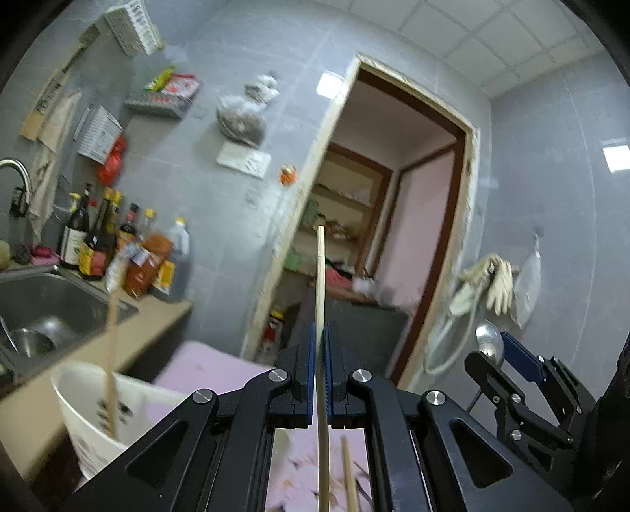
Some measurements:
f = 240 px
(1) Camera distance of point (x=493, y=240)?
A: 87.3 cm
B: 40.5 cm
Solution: A
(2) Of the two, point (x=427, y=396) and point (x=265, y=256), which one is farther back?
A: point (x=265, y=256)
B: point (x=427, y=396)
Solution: A
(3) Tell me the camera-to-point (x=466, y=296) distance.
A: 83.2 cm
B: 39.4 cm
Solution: A
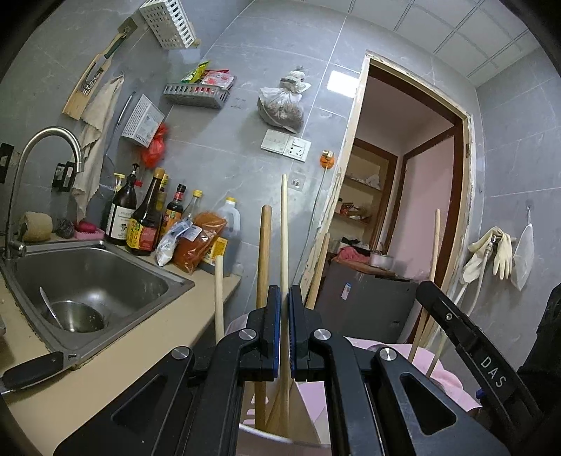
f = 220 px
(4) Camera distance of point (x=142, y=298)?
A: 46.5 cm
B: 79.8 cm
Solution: A
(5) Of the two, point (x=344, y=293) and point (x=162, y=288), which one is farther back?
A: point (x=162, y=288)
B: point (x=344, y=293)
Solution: B
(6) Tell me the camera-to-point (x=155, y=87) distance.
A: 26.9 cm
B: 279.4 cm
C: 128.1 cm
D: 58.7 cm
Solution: D
